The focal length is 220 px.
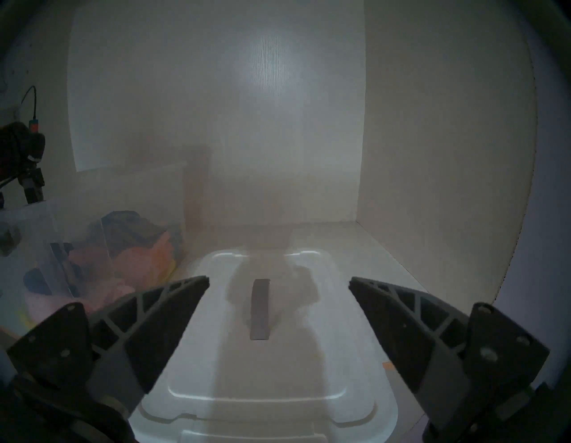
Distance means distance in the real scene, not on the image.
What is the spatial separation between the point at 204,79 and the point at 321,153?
0.411m

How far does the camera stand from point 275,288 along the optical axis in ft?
1.273

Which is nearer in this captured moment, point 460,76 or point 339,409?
point 339,409

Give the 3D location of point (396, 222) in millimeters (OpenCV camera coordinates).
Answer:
(268, 8, 494)

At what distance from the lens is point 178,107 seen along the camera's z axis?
601mm

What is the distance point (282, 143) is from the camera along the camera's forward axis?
65.4 centimetres

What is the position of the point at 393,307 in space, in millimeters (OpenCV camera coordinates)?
(40, 32, 74)

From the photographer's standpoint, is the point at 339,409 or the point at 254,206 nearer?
the point at 339,409

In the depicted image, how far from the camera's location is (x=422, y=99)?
1.194 feet

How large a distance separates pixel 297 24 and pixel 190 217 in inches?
26.54

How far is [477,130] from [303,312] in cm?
36.8

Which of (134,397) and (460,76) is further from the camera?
(460,76)

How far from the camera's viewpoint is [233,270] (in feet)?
1.469

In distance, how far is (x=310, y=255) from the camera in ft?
1.636

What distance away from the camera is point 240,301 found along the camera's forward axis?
359 mm

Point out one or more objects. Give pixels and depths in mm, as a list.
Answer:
- grey handle (259,308): 303 mm

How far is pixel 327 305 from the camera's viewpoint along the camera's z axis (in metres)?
0.343

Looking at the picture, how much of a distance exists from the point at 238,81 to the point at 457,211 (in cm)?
62.1
